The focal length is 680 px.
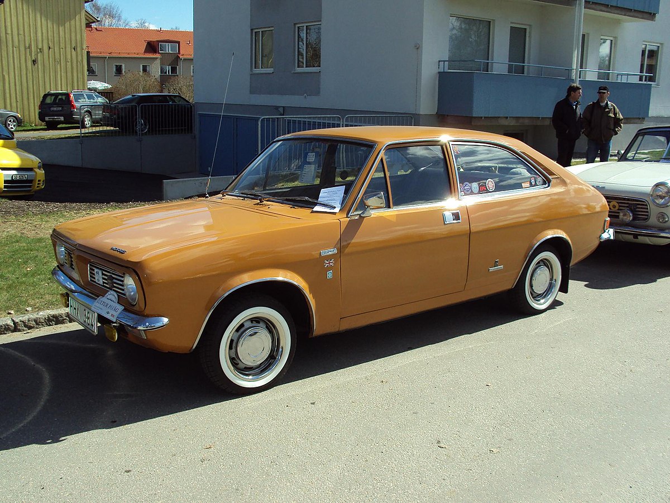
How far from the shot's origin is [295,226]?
14.9ft

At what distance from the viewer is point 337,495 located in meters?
3.34

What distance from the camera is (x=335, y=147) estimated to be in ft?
17.7

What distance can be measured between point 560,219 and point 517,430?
2647 mm

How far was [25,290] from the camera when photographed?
6.36 m

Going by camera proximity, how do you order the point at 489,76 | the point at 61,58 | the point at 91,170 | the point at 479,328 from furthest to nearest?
the point at 61,58 > the point at 91,170 > the point at 489,76 > the point at 479,328

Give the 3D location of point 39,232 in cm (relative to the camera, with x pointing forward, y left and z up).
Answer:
(904, 394, 25)

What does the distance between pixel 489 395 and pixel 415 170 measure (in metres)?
1.81

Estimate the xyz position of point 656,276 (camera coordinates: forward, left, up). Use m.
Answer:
(7.96, -3.79, -0.30)

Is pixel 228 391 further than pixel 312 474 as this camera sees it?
Yes

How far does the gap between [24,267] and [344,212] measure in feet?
13.6

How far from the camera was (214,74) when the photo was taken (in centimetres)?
2272

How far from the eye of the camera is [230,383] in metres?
4.39

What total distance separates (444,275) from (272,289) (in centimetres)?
147

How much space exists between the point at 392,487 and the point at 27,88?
35318mm

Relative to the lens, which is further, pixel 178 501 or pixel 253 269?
pixel 253 269

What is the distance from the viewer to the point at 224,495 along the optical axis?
3324 millimetres

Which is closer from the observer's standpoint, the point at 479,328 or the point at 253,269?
the point at 253,269

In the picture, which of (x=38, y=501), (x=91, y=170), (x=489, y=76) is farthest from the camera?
(x=91, y=170)

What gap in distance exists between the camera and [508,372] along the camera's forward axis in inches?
195

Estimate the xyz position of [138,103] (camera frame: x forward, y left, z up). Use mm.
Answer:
(26781, 7769, 5868)

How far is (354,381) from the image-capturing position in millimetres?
4773

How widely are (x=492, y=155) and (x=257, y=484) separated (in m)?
3.61
